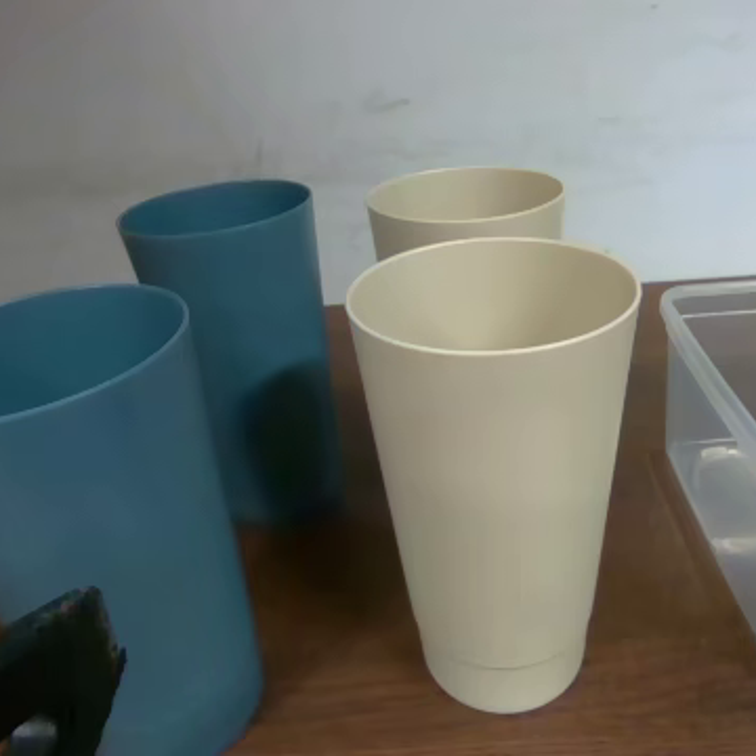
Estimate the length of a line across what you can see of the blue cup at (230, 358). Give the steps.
True size ≈ 17.7 cm
Edge pixels: (211, 184), (248, 518)
Apparent size = √((248 − 211)² + (518 − 184)²) = 336 px
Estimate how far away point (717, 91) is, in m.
0.55
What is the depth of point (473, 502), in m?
0.20
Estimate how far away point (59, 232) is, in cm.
59.1
